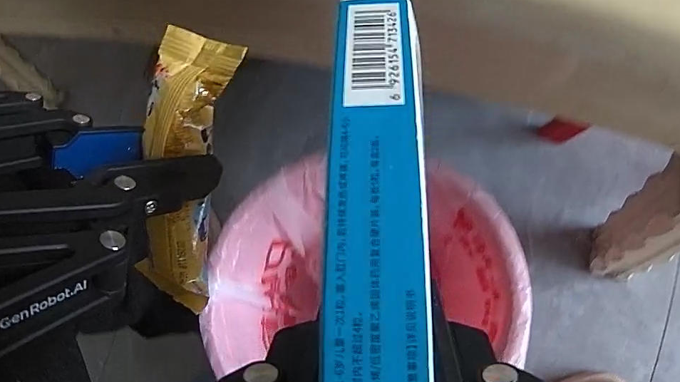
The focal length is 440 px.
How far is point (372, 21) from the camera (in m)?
0.100
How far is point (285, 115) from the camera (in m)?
0.718
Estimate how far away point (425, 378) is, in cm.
6.3
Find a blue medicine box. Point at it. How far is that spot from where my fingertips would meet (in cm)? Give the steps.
Where the fingertips would meet: at (384, 304), depth ≈ 12.9 cm
Blue medicine box: at (375, 337), depth ≈ 6.6 cm
Forward = object depth - fingertip depth = 6.6 - 12.9 = -6.3 cm
Right of the fingertips ≈ -0.2 cm
Down from the fingertips ≈ -1.2 cm
Total distance = sqrt(forward^2 + right^2 + down^2) = sqrt((-6.3)^2 + (-0.2)^2 + (-1.2)^2) = 6.4 cm
